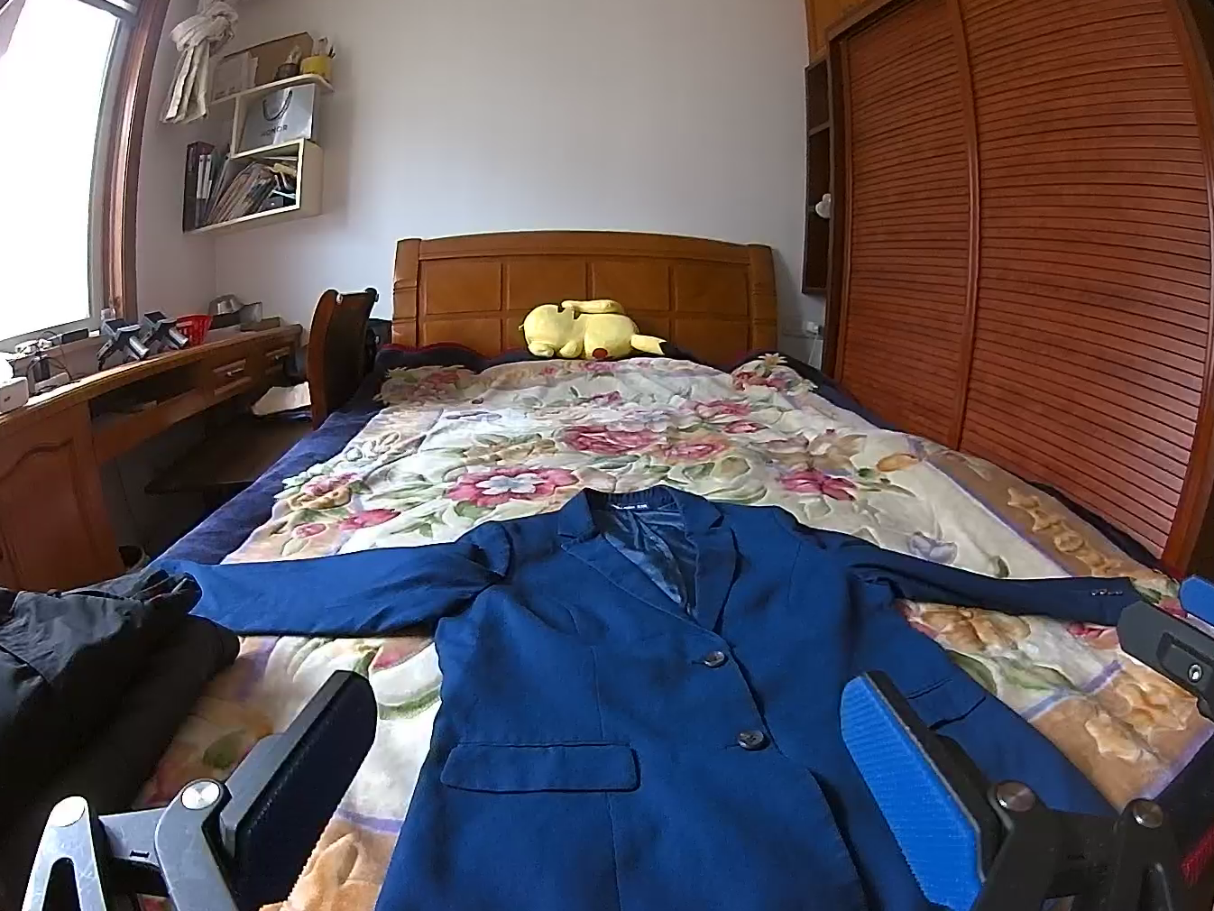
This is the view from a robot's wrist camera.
Prompt: Imagine walking toward the camera from a point far beyond both objects along its line of sight. Which would you reach first, the yellow plush toy or the blue blazer?
Response: the yellow plush toy

Prompt: Suppose a cable pulls the blue blazer and the yellow plush toy toward the lens at the same speed. Does the blue blazer arrive first?
Response: yes

Prompt: In pixel coordinates with the origin at the top-left and y increasing downward, which has the larger y value: the blue blazer or the yellow plush toy?
Response: the blue blazer

